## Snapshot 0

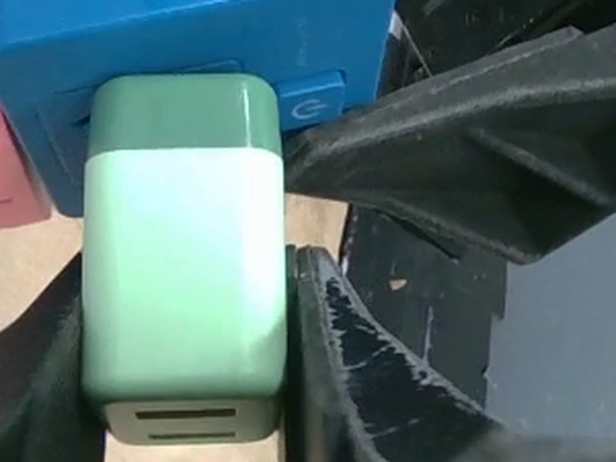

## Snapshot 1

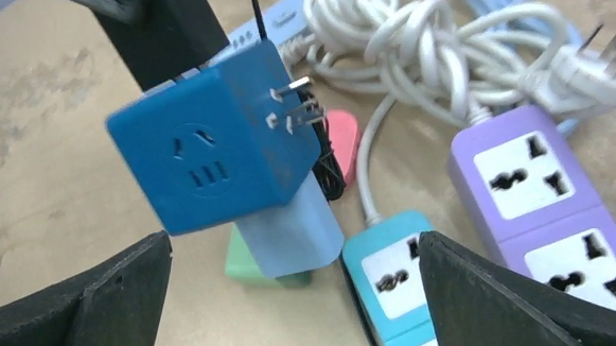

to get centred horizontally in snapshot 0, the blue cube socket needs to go right.
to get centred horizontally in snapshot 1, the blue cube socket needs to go right.
